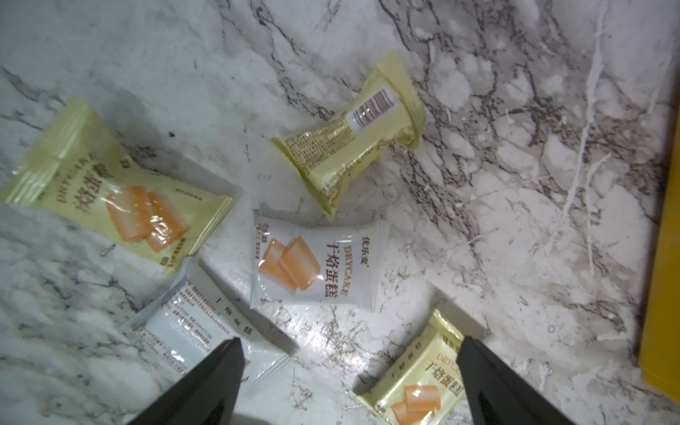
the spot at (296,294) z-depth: 134 millimeters
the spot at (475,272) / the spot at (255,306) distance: 140 millimeters
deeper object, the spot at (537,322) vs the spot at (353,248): the spot at (537,322)
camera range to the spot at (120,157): 118 millimeters
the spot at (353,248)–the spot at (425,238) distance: 50 millimeters
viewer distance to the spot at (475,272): 158 millimeters
